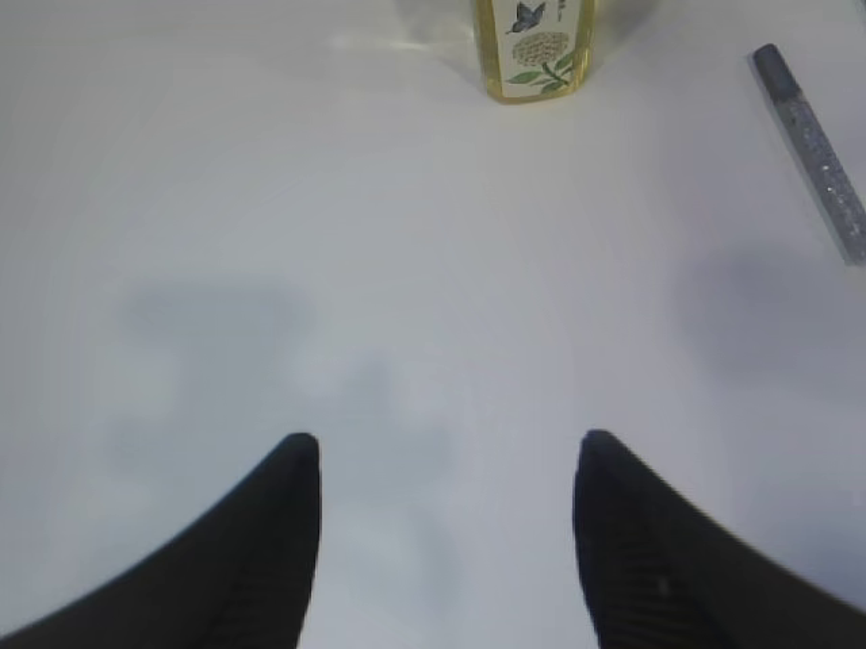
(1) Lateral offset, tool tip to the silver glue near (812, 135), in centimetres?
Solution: 19.3 cm to the right
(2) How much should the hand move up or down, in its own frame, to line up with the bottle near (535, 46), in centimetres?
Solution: 7.2 cm up
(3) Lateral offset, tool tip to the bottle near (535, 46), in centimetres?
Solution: 4.8 cm to the right
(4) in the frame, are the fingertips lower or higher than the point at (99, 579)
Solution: higher
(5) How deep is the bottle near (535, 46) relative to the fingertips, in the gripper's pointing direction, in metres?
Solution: roughly 0.268 m
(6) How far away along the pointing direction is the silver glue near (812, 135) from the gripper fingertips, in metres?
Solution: roughly 0.258 m
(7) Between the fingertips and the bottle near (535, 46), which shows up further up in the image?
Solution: the bottle near (535, 46)
